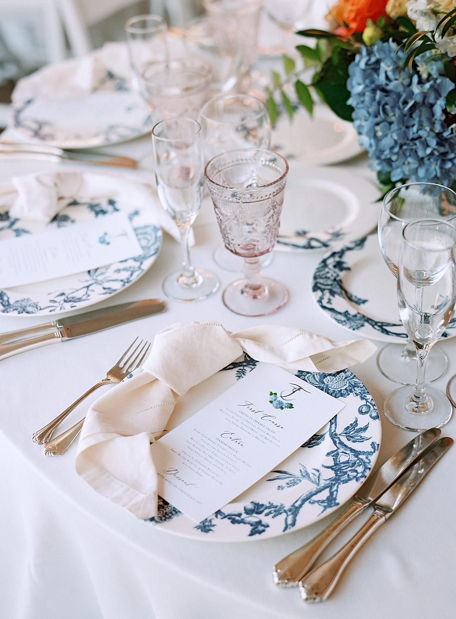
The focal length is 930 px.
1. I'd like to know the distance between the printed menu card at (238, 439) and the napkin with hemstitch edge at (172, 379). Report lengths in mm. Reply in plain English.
Taking depth into account, the printed menu card at (238, 439) and the napkin with hemstitch edge at (172, 379) are 96 mm apart.
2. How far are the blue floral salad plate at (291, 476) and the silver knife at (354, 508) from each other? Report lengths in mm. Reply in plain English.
The vector from the blue floral salad plate at (291, 476) to the silver knife at (354, 508) has a length of 69 mm.
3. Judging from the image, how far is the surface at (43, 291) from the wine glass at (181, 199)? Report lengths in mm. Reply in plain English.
The vector from the surface at (43, 291) to the wine glass at (181, 199) has a length of 216 mm.
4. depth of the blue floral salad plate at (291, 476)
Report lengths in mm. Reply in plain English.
By my estimate, the blue floral salad plate at (291, 476) is 902 mm from the camera.
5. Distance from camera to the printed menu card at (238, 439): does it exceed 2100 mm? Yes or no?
no
